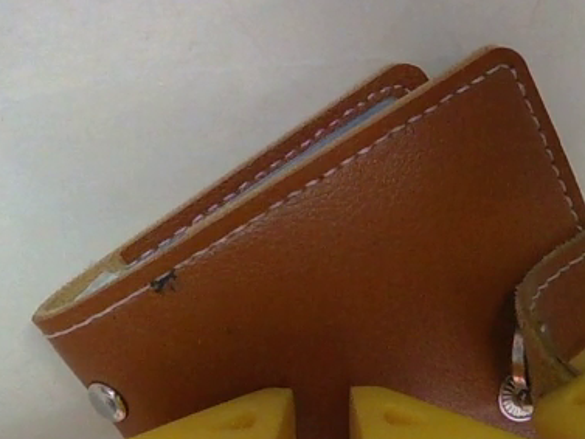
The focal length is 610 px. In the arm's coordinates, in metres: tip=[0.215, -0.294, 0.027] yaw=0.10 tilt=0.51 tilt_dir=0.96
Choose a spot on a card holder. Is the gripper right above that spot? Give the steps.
Card holder: at (365, 262)
Spot straight below the gripper: (319, 415)
Error right in the picture ≈ 0.006 m
Error up in the picture ≈ 0.024 m
Picture right, in the arm's axes = (cos(yaw), sin(yaw)) = (cos(0.10), sin(0.10)) = (0.995, 0.100)
Picture up, in the arm's axes = (-sin(yaw), cos(yaw)) = (-0.100, 0.995)
Move = error right × picture right + error up × picture up = 0.006 × (0.995, 0.100) + 0.024 × (-0.100, 0.995) = (0.004, 0.024) m
Goal = tip + move = (0.215, -0.294) + (0.004, 0.024) = (0.219, -0.270) m
Length of the move = √(0.004² + 0.024²) = 0.024 m
Lined up (within 0.02 m)? 0.024 ≥ 0.02, so no
